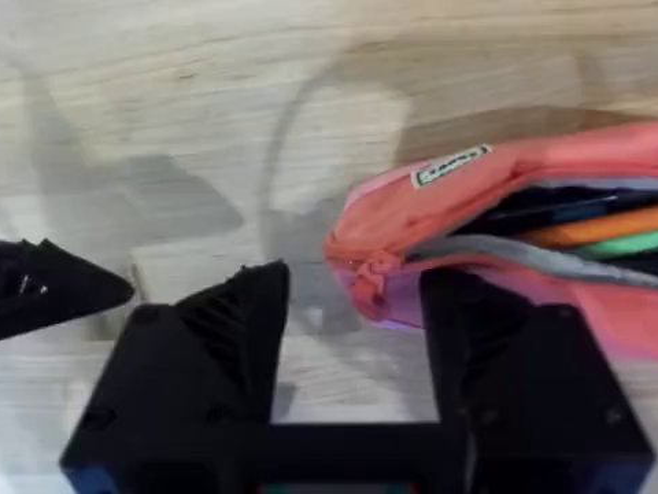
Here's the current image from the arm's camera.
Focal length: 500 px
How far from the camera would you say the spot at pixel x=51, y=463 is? It's about 33.5 centimeters away.
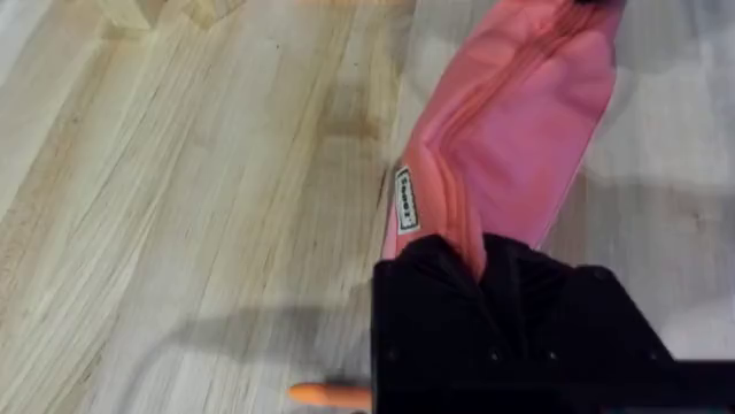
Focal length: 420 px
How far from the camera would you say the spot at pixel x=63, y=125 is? It's about 28.6 centimeters away.
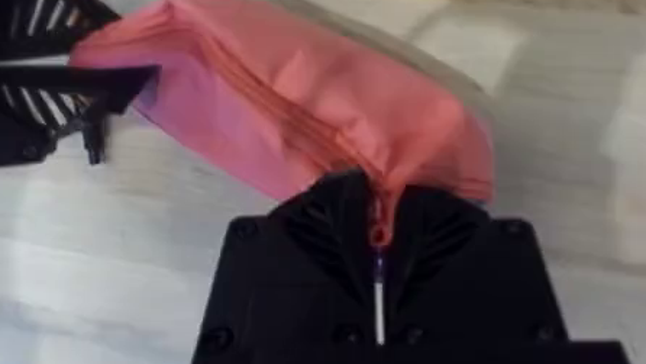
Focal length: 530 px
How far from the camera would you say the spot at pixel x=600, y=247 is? It's about 28.3 centimeters away.
